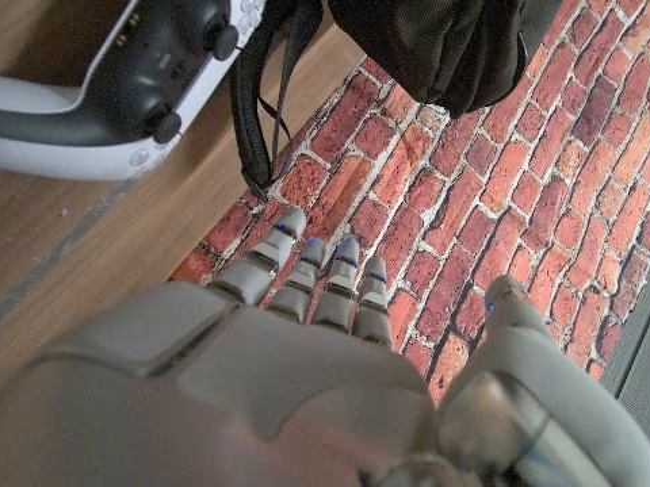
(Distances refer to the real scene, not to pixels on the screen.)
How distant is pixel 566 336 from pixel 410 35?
0.688 m

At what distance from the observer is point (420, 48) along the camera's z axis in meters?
0.229

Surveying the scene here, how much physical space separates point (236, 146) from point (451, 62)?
266mm

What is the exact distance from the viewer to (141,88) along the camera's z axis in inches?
6.22

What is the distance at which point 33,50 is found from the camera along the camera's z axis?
0.163 meters

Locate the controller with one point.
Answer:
(81, 83)

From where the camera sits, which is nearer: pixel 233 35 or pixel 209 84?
pixel 233 35

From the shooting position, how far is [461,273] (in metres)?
0.581

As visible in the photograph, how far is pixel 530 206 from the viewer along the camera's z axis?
2.038 ft

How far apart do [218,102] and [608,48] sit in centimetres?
95.9

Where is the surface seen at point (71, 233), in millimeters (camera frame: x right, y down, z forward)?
(-192, -6, 266)

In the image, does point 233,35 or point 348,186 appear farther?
point 348,186

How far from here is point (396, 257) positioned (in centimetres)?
56.0

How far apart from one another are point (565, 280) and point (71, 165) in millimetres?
810

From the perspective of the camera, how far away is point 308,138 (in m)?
0.566

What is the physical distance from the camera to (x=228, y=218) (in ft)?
1.777

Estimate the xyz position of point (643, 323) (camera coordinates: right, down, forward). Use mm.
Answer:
(1447, 338, 1151)

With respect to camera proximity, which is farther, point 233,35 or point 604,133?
point 604,133
